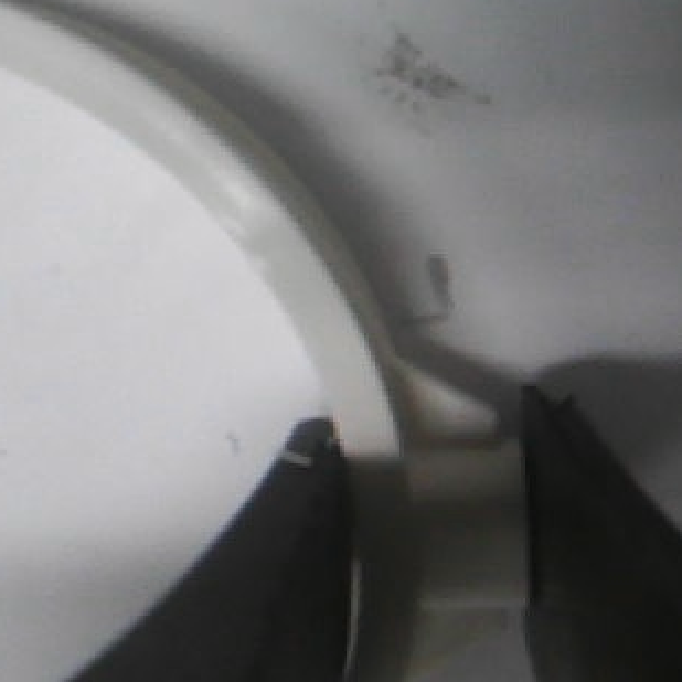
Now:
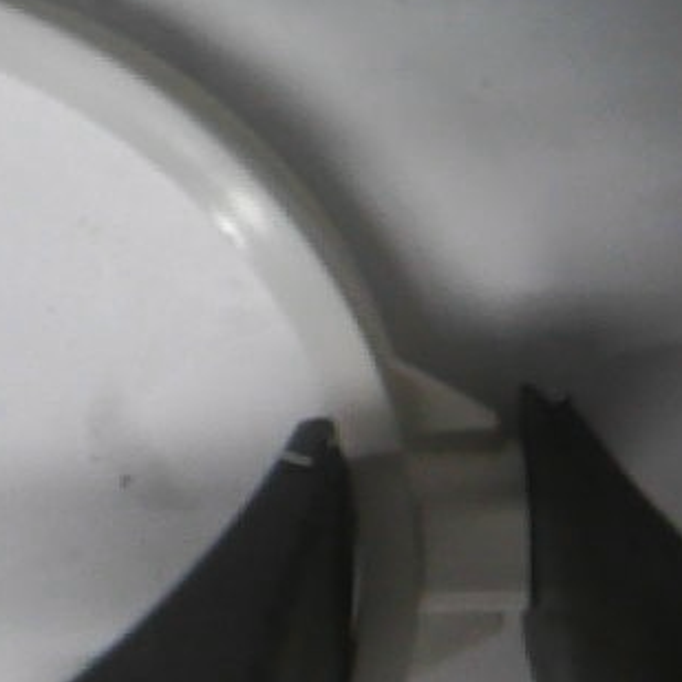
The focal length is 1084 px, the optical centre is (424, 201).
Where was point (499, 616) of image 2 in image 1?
moved
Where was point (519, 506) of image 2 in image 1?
moved
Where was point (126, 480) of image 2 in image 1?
out of view
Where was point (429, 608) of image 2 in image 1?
moved
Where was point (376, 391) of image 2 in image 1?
moved
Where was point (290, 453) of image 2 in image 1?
on the gripper
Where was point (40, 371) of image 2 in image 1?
out of view
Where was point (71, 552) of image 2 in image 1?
out of view
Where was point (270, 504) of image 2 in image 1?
on the gripper
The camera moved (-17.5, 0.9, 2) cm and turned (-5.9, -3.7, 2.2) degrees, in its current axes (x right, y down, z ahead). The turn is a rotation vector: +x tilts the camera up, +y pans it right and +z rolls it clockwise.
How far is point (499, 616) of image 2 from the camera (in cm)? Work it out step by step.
Match in image 1: it moved, so can't triangulate
Depth ≈ 12.3 cm
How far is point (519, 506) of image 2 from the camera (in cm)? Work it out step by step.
Match in image 1: it moved, so can't triangulate
Depth ≈ 11.1 cm
